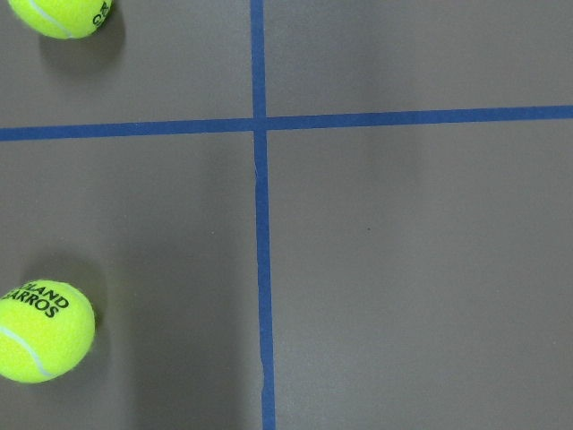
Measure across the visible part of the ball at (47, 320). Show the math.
True span ≈ 6.6 cm
Edge pixels: (47, 280), (47, 380)
Span in pixels = 380 − 280 = 100 px
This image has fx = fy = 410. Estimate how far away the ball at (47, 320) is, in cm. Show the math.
Depth = focal length × true span ÷ span in pixels = 410 × 6.6 ÷ 100 = 27.1 cm
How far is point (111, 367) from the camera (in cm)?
32.4
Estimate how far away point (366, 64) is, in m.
0.319
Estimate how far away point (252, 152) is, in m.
0.321
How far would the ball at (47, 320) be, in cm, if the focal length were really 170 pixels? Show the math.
Depth = focal length × true span ÷ span in pixels = 170 × 6.6 ÷ 100 = 11.2 cm
